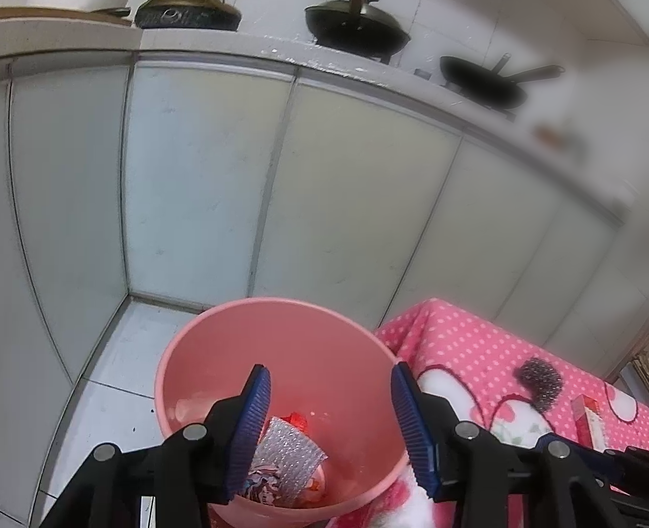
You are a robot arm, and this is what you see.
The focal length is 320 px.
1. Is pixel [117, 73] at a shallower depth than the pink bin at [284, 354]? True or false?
False.
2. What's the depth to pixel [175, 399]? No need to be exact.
230 millimetres.
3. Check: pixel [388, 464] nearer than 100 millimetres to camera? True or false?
False.
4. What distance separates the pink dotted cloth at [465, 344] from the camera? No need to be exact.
354 millimetres.
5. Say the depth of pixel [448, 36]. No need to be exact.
953 millimetres.
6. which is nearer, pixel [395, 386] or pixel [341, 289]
Pixel [395, 386].
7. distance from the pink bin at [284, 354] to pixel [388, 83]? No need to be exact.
563 millimetres.
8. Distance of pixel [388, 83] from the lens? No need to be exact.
583 millimetres.
